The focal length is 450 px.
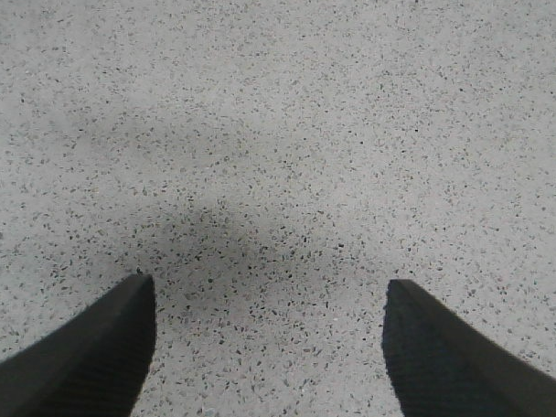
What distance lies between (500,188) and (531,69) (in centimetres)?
11.0

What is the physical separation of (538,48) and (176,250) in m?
0.314

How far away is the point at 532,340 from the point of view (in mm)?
264

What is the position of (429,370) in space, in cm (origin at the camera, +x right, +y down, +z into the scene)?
(2.8, 3.0, 8.6)

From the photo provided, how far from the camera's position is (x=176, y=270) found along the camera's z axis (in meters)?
0.259

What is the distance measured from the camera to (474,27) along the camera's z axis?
35.4 cm

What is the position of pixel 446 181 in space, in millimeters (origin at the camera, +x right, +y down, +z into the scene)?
(111, -18, 299)

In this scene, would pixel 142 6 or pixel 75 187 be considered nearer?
pixel 75 187

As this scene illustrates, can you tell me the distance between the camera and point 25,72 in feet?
0.985

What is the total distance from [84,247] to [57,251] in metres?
0.015

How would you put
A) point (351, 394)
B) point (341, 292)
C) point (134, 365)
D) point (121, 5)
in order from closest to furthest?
1. point (134, 365)
2. point (351, 394)
3. point (341, 292)
4. point (121, 5)

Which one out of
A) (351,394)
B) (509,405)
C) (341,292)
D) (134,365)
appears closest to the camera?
(509,405)

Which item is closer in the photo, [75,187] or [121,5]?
[75,187]

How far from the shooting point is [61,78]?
301mm

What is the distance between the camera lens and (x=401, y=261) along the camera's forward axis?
0.275m

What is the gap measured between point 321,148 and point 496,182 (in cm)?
11.8

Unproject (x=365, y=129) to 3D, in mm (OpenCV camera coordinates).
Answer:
(60, -54, 309)

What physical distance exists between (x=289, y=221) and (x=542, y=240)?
0.161 metres

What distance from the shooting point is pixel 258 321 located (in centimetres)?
25.3

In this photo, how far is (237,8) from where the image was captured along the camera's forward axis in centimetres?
33.8

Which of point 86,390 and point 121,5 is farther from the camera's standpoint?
point 121,5

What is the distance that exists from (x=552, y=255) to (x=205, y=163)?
22.5cm

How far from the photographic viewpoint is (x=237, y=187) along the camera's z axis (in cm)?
28.3
